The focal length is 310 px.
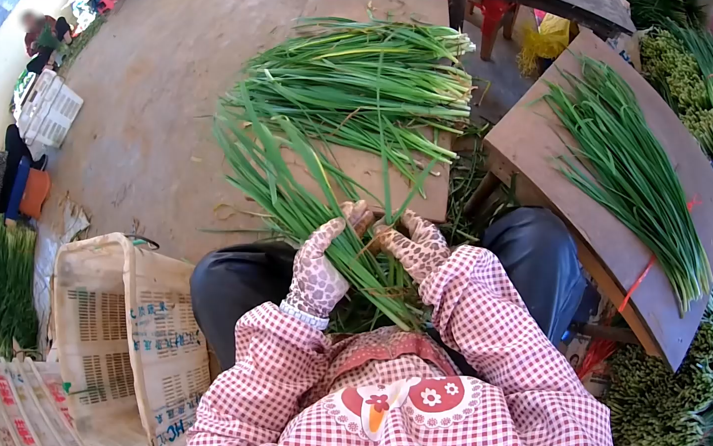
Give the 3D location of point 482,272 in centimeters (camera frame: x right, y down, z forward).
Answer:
(15.2, 5.9, 34.4)

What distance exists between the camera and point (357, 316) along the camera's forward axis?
0.734m

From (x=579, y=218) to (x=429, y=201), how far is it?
0.810 ft

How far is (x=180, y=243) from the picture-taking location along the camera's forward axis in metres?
0.915

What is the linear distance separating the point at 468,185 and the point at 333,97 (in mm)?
484

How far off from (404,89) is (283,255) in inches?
13.21

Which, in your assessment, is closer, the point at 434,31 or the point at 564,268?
the point at 564,268

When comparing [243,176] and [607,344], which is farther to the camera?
[607,344]

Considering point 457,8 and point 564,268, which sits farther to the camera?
point 457,8

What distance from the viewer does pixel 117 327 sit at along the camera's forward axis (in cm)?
82.8

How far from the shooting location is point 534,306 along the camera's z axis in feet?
1.092

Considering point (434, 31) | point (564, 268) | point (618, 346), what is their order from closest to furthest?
point (564, 268) < point (434, 31) < point (618, 346)

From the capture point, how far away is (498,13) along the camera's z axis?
67.8 cm

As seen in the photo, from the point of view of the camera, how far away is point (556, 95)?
40.3cm

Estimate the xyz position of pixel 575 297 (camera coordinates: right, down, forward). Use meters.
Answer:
(0.313, 0.103, 0.344)

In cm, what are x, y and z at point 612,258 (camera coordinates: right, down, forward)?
(40.5, 5.3, 35.3)

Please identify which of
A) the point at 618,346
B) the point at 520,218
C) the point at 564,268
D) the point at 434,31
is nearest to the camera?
the point at 564,268

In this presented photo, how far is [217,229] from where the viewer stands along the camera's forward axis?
0.912m

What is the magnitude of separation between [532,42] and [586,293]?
0.846 m

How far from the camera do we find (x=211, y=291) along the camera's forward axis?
0.387m

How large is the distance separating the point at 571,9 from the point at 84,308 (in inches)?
66.95

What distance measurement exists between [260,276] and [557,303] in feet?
1.388

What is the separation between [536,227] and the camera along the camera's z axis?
35.5 centimetres
